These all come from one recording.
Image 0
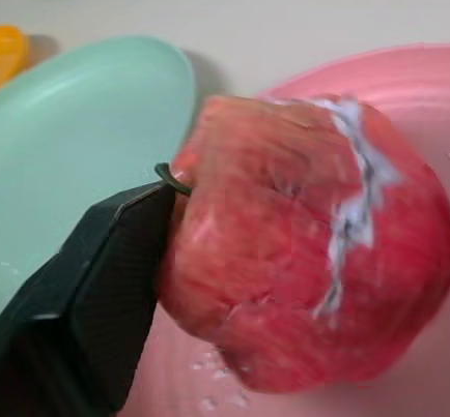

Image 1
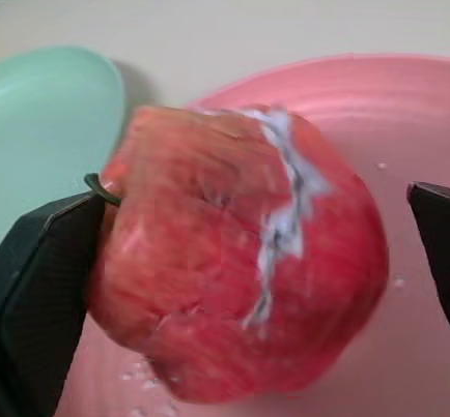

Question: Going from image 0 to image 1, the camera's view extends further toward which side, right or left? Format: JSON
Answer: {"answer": "right"}

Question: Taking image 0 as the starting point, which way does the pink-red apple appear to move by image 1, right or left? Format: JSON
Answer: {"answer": "left"}

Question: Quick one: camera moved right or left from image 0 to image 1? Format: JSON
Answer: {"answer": "right"}

